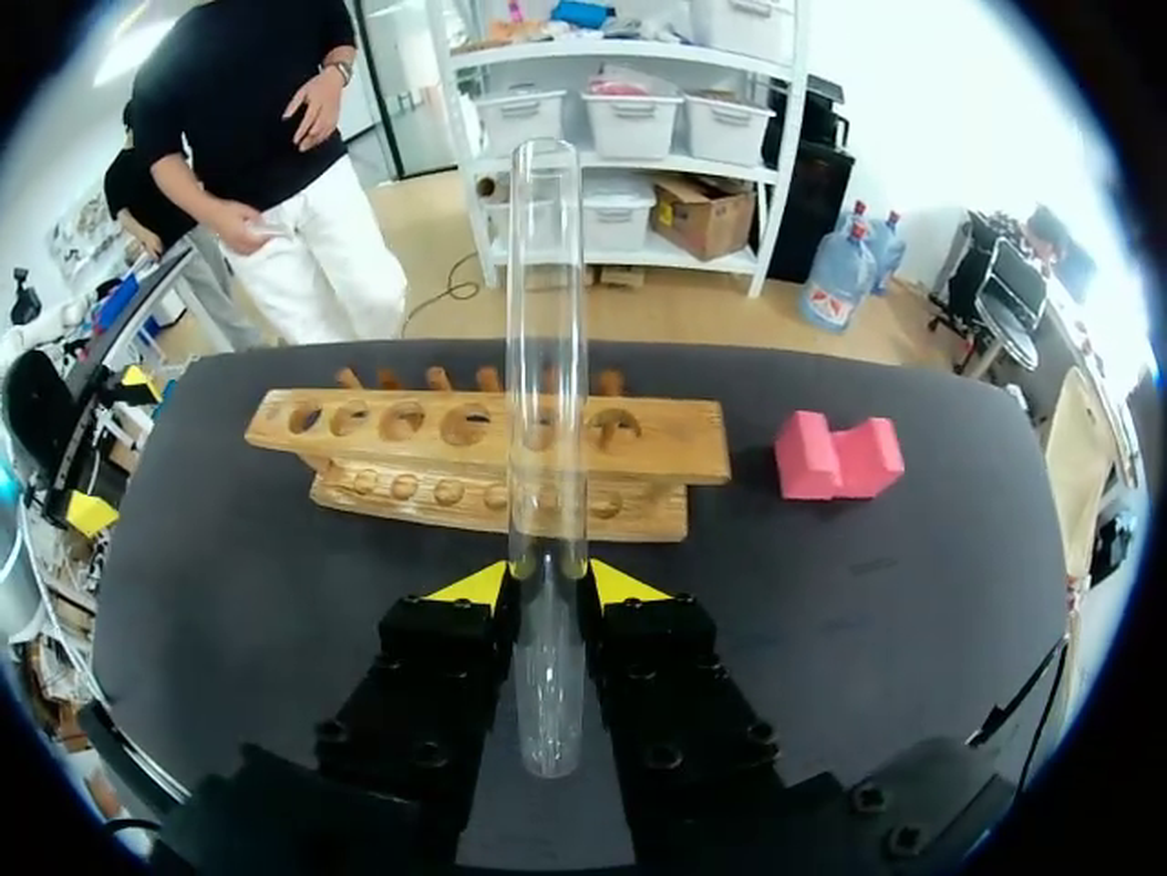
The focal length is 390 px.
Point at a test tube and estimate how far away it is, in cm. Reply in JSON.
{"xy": [544, 265], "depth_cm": 9.6}
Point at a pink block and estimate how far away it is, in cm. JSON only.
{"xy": [805, 448], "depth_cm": 19.0}
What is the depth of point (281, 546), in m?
0.210
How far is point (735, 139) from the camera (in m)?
0.893
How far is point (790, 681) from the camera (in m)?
0.150
